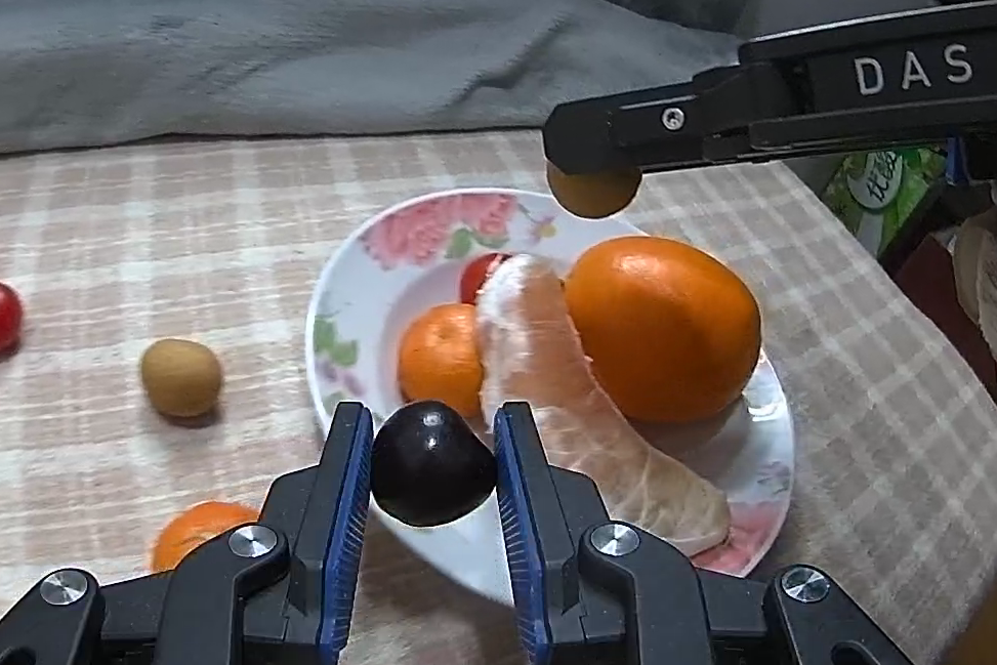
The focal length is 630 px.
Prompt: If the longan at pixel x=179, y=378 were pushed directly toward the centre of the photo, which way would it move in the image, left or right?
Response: right

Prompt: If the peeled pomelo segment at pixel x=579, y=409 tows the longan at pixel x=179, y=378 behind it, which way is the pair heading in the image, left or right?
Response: right

